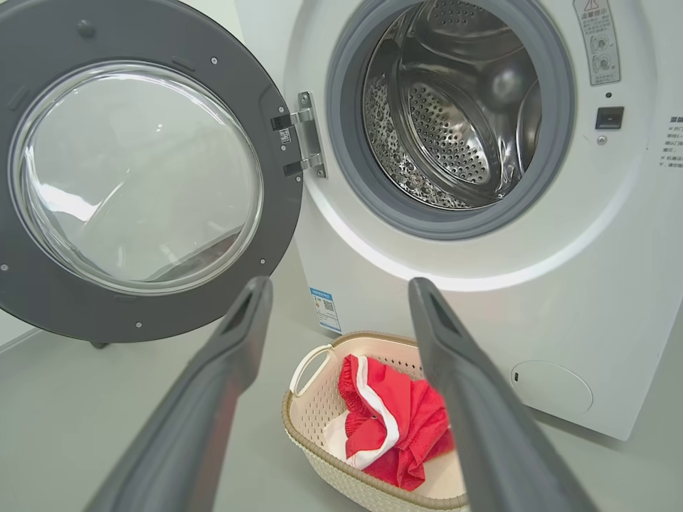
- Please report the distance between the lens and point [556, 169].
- 37.5 cm
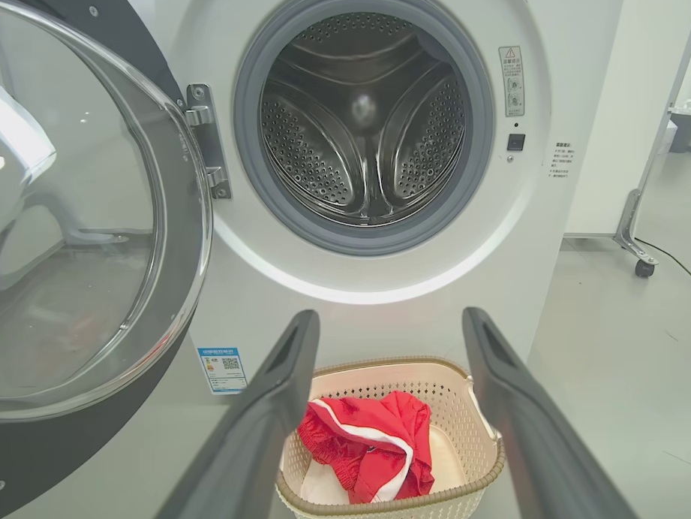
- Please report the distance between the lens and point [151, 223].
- 35.9 cm
